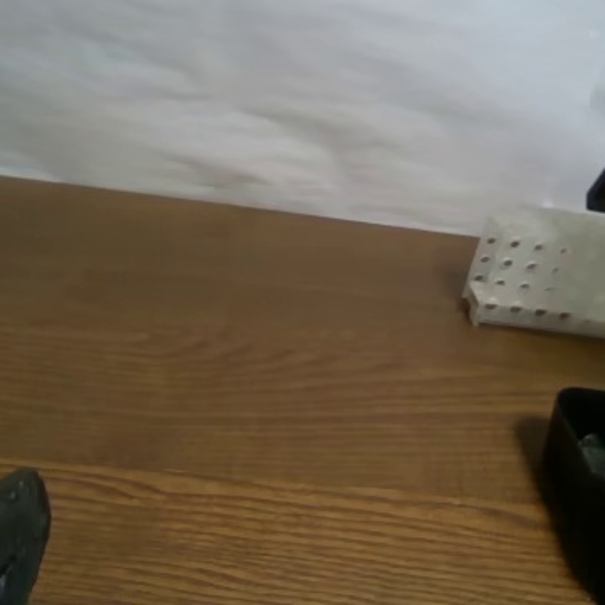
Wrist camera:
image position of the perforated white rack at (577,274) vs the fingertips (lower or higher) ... higher
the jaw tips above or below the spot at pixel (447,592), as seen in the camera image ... above
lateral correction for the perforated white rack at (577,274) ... right
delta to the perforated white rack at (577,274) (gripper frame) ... right 8.1 inches, down 4.4 inches, forward 14.6 inches
